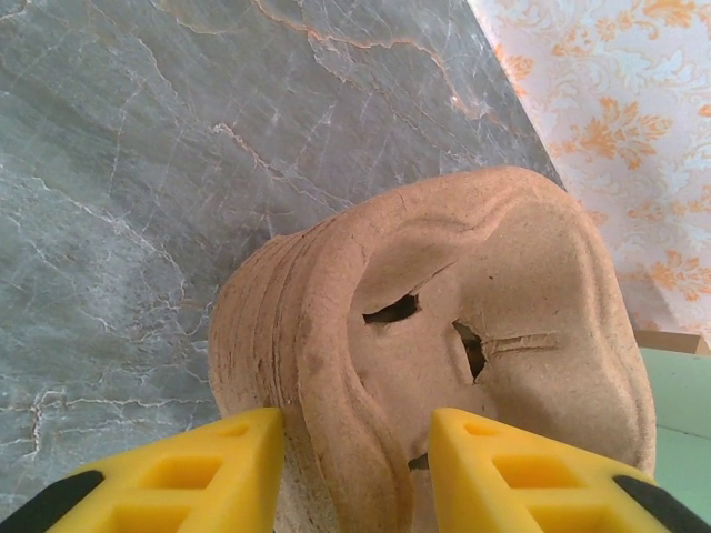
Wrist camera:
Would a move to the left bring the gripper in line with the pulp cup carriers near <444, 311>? nope
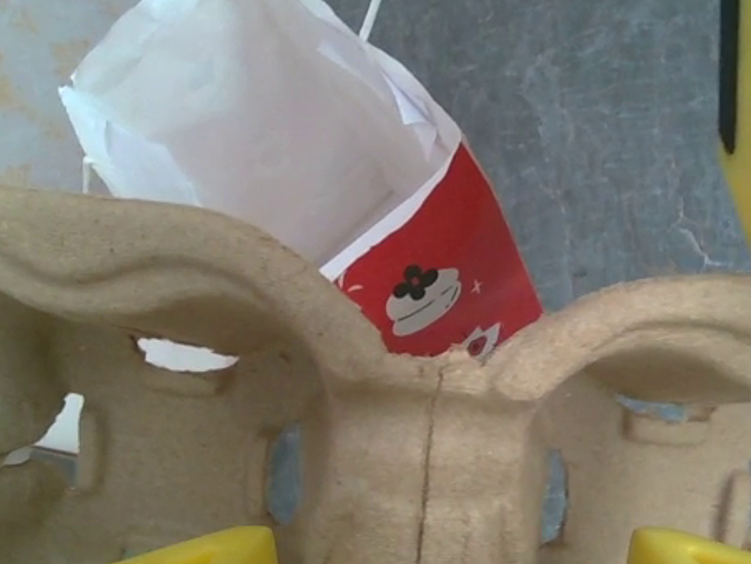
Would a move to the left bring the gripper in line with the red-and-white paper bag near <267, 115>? yep
